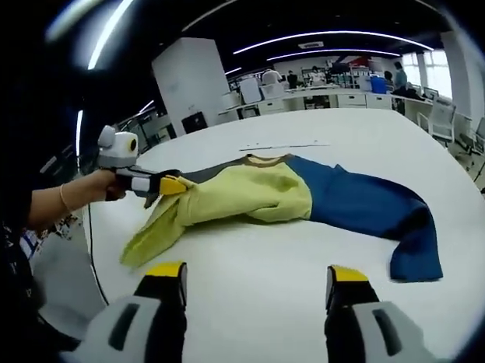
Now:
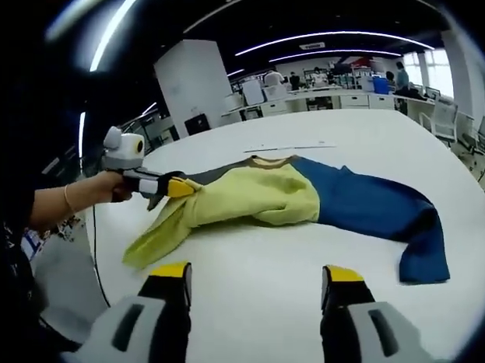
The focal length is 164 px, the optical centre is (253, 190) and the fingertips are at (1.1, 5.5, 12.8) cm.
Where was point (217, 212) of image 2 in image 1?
[212, 210]
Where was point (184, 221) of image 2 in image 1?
[179, 220]
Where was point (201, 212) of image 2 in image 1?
[196, 210]
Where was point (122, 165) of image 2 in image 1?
[115, 163]
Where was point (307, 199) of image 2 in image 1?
[300, 197]
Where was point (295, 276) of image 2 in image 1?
[288, 273]
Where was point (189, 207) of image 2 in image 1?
[183, 205]
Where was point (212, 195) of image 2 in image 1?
[206, 193]
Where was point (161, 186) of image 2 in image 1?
[153, 184]
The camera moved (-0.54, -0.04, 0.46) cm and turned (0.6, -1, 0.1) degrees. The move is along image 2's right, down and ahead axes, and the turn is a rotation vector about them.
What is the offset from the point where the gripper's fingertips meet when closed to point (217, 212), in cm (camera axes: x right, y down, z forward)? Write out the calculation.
Same point in image 1: (212, 210)
Lens distortion: small
Without the rotation = (212, 210) rotated by (-0.6, 1, -0.1) degrees = (215, 212)
Shift in x = 215 − 217 = -2 px, too small to triangulate
Estimated depth ≈ 25.3 cm
Right of the camera = (x − centre x) × depth / focal length = (217 − 253) × 25.3 / 164 = -5.6 cm
Down from the camera = (y − centre y) × depth / focal length = (212 − 190) × 25.3 / 164 = 3.4 cm
Offset = (right, down, depth) − fingertips = (-5.6, 3.4, 25.3) − (1.1, 5.5, 12.8) = (-6.7, -2.1, 12.5) cm
Between the fingers? no
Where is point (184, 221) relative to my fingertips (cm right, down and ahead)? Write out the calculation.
Same point in image 1: (179, 220)
Lens distortion: small
Without the rotation = (179, 220) rotated by (-0.6, 1, -0.1) degrees = (182, 222)
Shift in x = 182 − 184 = -2 px, too small to triangulate
Estimated depth ≈ 25.8 cm
Right of the camera ≈ -11.6 cm
Down from the camera ≈ 5.4 cm
Offset = (right, down, depth) − fingertips = (-11.6, 5.4, 25.8) − (1.1, 5.5, 12.8) = (-12.7, -0.1, 13.0) cm
Between the fingers? no
